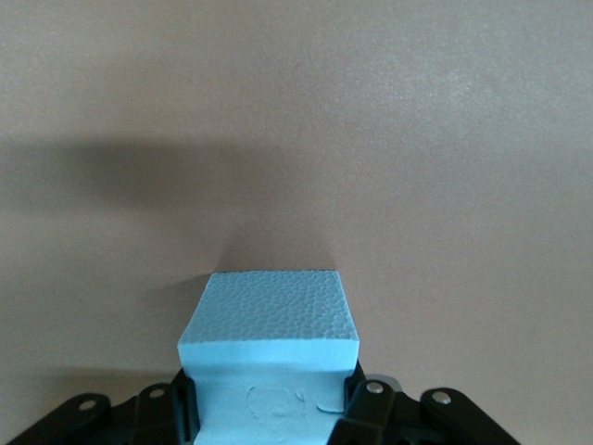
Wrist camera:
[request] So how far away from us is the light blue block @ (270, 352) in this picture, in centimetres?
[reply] Roughly 11.3 centimetres
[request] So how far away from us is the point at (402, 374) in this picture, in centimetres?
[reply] Roughly 18.8 centimetres
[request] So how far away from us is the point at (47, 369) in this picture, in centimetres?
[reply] Roughly 18.0 centimetres
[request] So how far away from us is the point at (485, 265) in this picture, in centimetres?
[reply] Roughly 17.4 centimetres
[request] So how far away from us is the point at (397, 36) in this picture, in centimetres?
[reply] Roughly 14.5 centimetres
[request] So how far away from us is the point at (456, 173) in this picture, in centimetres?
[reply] Roughly 16.2 centimetres
